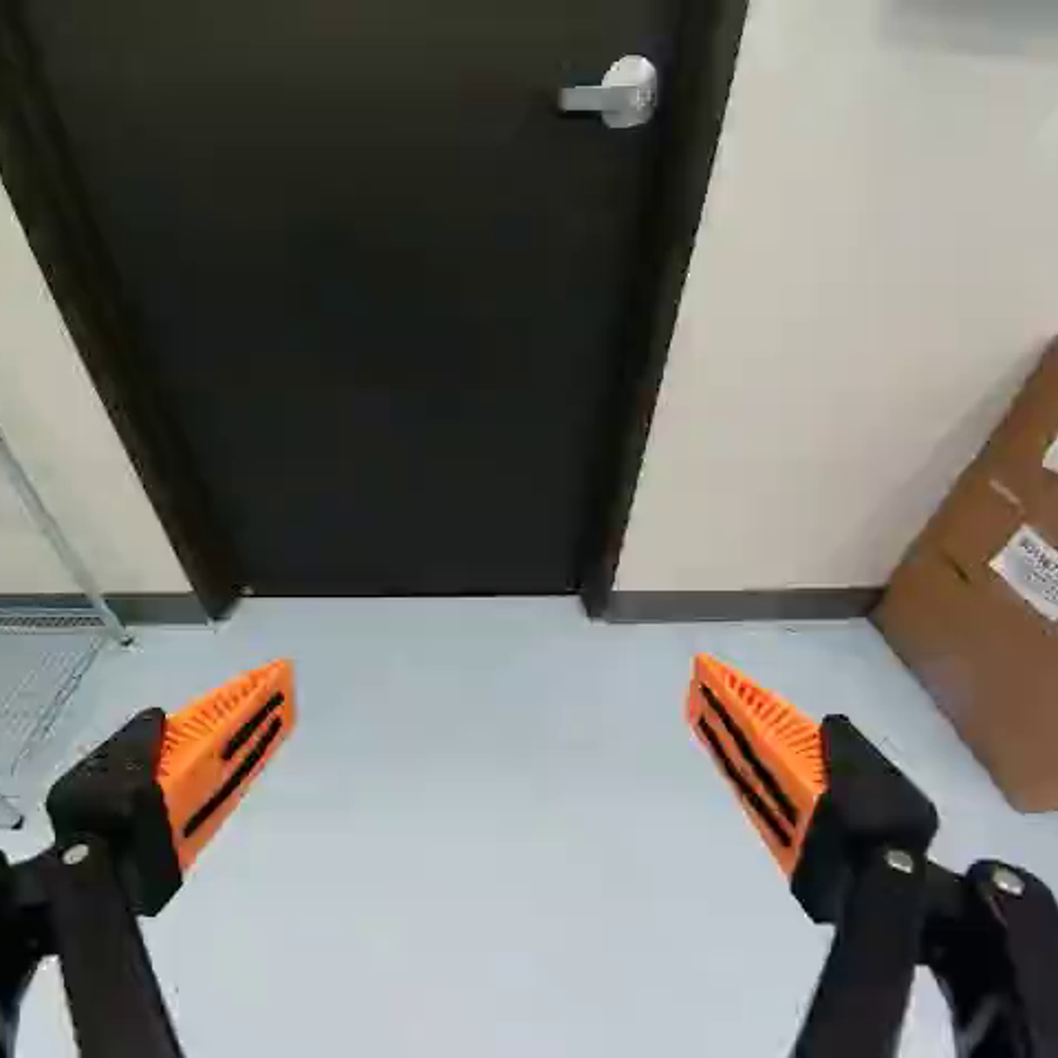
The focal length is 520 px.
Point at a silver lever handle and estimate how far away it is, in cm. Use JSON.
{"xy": [616, 93], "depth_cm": 69.1}
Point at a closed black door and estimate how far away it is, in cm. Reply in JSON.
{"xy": [353, 331], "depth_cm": 94.6}
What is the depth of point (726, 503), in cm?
110.0
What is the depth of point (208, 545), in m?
1.21
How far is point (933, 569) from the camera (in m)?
1.11
